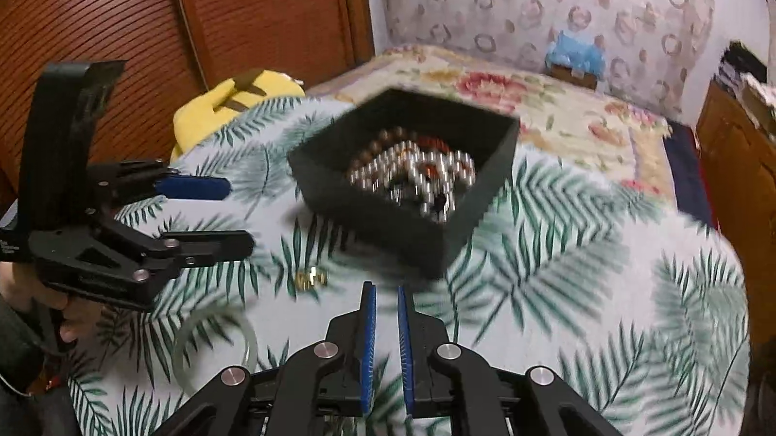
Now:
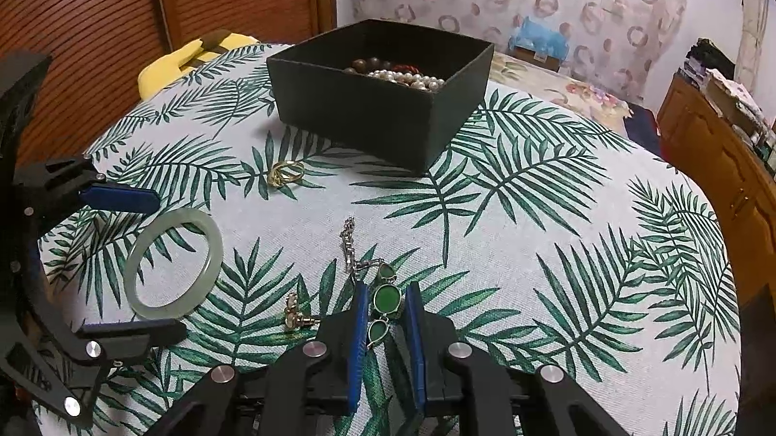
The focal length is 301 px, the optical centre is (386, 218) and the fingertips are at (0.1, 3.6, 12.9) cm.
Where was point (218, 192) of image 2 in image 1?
[251, 286]
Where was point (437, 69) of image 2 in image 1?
[462, 143]
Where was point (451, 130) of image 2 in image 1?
[472, 223]
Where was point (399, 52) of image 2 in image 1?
[423, 123]
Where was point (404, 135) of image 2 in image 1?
[420, 248]
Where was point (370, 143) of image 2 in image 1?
[390, 246]
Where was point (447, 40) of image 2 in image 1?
[471, 114]
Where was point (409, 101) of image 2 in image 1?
[422, 225]
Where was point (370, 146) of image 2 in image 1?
[391, 248]
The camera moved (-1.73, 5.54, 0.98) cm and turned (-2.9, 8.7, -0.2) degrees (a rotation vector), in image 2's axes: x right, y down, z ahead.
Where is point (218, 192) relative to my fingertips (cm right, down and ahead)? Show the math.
Match in image 1: (251, 286)
Lens distortion: too large to triangulate
Depth ≈ 17.1 cm
Right of the camera ≈ -10.8 cm
Down from the camera ≈ -1.7 cm
From the fingertips = (right, down, depth) - fingertips = (-10.8, -1.7, 17.1) - (0.1, 3.6, 12.9) = (-10.9, -5.3, 4.2) cm
Would closing now pinch that exact spot? no
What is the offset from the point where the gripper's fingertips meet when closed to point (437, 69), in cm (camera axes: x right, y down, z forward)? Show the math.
Match in image 1: (462, 143)
Lens distortion: too large to triangulate
Depth ≈ 24.1 cm
Right of the camera ≈ 4.5 cm
Down from the camera ≈ -13.3 cm
From the fingertips = (right, down, depth) - fingertips = (4.5, -13.3, 24.1) - (0.1, 3.6, 12.9) = (4.4, -16.9, 11.2) cm
Would closing now pinch that exact spot? no
